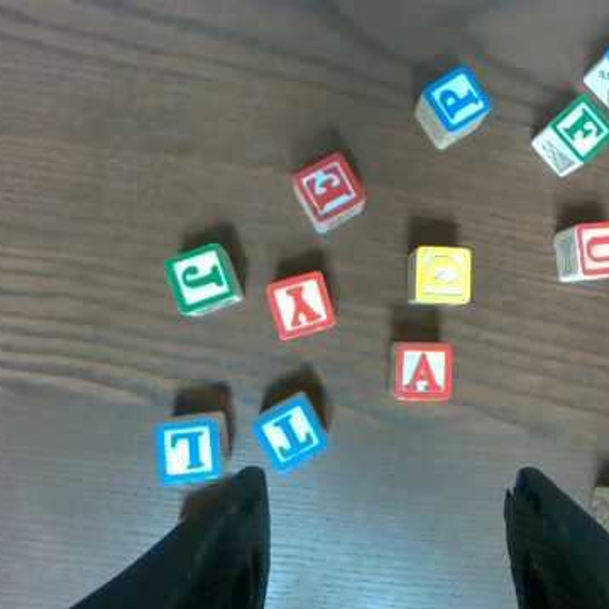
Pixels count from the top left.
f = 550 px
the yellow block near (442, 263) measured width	3.2 centimetres
